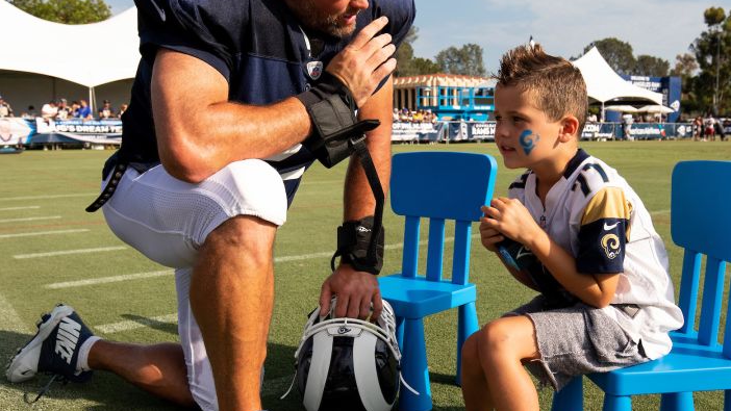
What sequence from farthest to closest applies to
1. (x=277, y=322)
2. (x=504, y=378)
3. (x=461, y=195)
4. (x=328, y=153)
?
(x=277, y=322) → (x=461, y=195) → (x=328, y=153) → (x=504, y=378)

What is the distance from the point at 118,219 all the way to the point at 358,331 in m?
0.93

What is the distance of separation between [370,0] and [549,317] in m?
1.42

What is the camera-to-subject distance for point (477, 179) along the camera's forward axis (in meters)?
2.95

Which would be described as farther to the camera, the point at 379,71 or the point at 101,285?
the point at 101,285

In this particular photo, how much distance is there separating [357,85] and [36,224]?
6258 millimetres

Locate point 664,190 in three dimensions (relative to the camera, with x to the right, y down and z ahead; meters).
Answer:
(4.56, -0.22, 10.49)

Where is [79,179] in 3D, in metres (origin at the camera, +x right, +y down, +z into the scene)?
(-5.03, -0.47, 12.64)

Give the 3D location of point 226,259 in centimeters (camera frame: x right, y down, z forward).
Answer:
(-40, 16, 207)

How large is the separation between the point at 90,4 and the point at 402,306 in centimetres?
6024

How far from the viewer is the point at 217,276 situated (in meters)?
2.08

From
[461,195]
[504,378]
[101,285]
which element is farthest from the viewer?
[101,285]

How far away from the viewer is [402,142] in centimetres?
2933

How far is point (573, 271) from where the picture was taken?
2004 millimetres

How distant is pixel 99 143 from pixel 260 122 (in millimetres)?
24372

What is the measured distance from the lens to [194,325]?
2.79 meters

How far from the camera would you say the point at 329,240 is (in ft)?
21.3

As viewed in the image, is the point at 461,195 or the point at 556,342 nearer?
the point at 556,342

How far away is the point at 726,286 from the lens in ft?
14.7

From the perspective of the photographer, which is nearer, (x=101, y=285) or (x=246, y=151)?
(x=246, y=151)

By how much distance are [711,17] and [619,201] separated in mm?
71009

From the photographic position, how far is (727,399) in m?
2.04

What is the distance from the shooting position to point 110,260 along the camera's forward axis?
5690 mm
